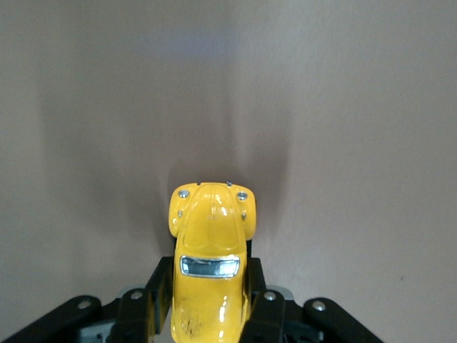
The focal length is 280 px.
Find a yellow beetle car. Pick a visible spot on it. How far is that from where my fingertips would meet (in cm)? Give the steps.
Where the fingertips would meet: pixel (212, 273), depth ≈ 16.4 cm
Yellow beetle car: pixel (211, 218), depth ≈ 13.3 cm
Forward = object depth − fingertip depth = 13.3 − 16.4 = -3.1 cm
Right of the fingertips ≈ 0.2 cm
Down from the fingertips ≈ -3.8 cm
Total distance = √(forward² + right² + down²) = √((-3.1)² + 0.2² + (-3.8)²) = 4.9 cm
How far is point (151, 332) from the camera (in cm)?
10.3
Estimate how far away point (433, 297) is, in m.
0.170
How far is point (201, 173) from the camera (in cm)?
15.6
